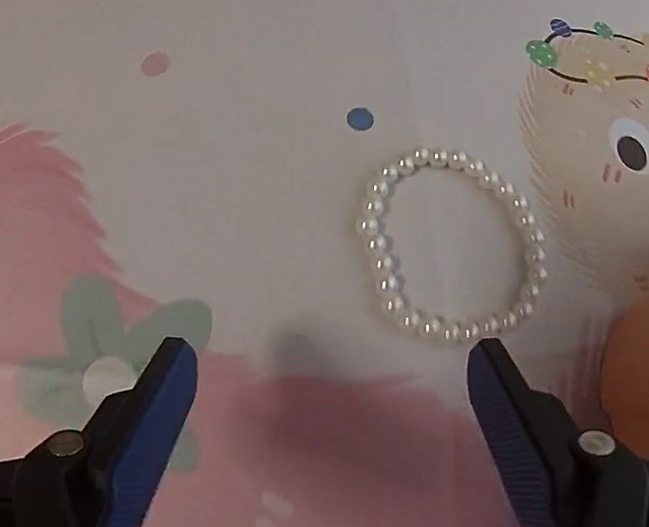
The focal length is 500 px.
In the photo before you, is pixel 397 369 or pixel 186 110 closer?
pixel 397 369

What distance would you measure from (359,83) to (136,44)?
0.102 meters

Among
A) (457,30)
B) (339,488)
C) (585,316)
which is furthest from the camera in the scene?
(457,30)

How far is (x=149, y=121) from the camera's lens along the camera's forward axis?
7.31 inches

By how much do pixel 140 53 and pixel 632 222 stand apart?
231 millimetres

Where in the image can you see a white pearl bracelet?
[453,245]

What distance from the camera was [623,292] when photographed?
0.586 ft

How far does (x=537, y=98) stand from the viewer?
200mm

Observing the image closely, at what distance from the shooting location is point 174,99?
0.620 feet

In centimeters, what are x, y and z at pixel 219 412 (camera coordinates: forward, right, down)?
(16.0, -3.5, 5.1)

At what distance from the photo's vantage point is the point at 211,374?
16.3cm

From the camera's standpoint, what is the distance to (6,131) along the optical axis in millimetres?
181

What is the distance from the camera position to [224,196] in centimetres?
17.9

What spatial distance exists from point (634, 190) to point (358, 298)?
13.7 centimetres

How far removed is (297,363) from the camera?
0.166m

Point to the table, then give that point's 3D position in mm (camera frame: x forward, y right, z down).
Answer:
[186, 23], at (199, -64, -107)

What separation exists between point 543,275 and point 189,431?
141mm

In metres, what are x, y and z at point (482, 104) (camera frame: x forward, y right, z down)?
(0.197, 0.068, -0.067)

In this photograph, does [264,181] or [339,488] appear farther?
[264,181]
